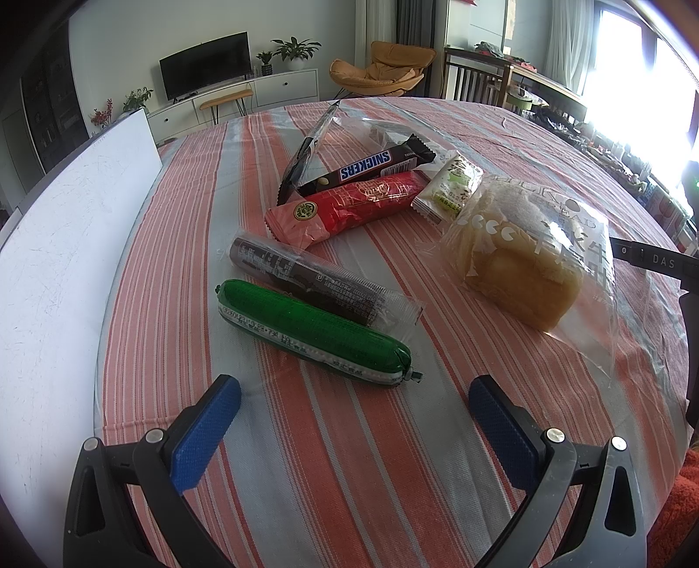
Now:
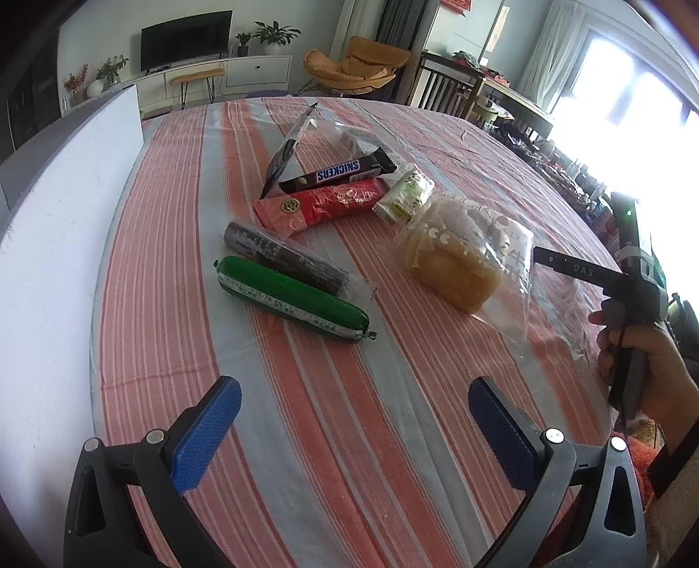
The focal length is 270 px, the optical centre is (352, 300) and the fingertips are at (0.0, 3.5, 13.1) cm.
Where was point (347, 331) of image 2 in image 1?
[379, 375]
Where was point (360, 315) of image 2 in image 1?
[397, 352]
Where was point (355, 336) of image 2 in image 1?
[392, 380]
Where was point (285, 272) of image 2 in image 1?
[301, 295]
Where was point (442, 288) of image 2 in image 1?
[508, 300]
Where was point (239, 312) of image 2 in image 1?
[245, 349]
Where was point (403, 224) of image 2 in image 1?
[451, 220]
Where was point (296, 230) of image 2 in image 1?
[315, 241]
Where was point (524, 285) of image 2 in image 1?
[611, 289]
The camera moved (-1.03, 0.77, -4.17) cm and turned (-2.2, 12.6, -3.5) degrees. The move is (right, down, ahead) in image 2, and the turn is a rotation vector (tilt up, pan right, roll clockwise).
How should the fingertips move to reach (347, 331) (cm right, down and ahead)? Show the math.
Same point in image 1: (379, 375)
Lens distortion: small
Without the rotation = (379, 375) rotated by (2.2, -12.6, 3.5) degrees = (315, 364)
Disparity in y = 364 − 331 = 33 px
Pixels from centre = 364 − 300 = 64 px
Depth = (focal length × move down − pixels from centre × move ahead) / disparity = (270 × 0.77 − 64 × (-4.17)) / 33 = (207.9 − (-266.88)) / 33 = 474.78 / 33 = 14.4 cm
Right of the camera = (x − centre x) × depth / focal length = (347 − 352) × 14.4 / 270 = -0.3 cm
Down from the camera = (y − centre y) × depth / focal length = (331 − 300) × 14.4 / 270 = 1.7 cm
Offset = (right, down, depth) − fingertips = (-0.3, 1.7, 14.4) − (0.0, 3.5, 13.1) = (-0.3, -1.8, 1.3) cm
Between the fingers? no
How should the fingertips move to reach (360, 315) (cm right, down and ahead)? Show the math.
Same point in image 1: (397, 352)
Lens distortion: small
Without the rotation = (397, 352) rotated by (2.2, -12.6, 3.5) degrees = (334, 342)
Disparity in y = 342 − 315 = 27 px
Pixels from centre = 342 − 300 = 42 px
Depth = (focal length × move down − pixels from centre × move ahead) / disparity = (270 × 0.77 − 42 × (-4.17)) / 27 = (207.9 − (-175.14)) / 27 = 383.04 / 27 = 14.2 cm
Right of the camera = (x − centre x) × depth / focal length = (360 − 352) × 14.2 / 270 = 0.4 cm
Down from the camera = (y − centre y) × depth / focal length = (315 − 300) × 14.2 / 270 = 0.8 cm
Offset = (right, down, depth) − fingertips = (0.4, 0.8, 14.2) − (0.0, 3.5, 13.1) = (0.4, -2.7, 1.1) cm
Between the fingers? no
